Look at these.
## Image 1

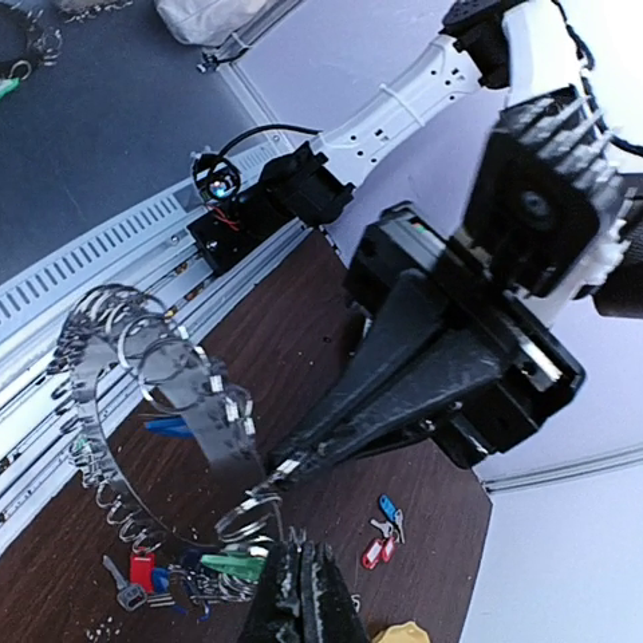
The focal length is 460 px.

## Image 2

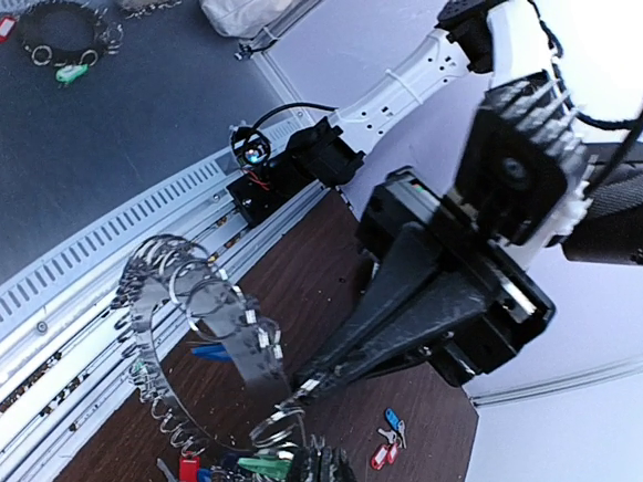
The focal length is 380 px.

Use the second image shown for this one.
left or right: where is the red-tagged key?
left

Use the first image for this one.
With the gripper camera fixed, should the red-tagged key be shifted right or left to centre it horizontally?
right

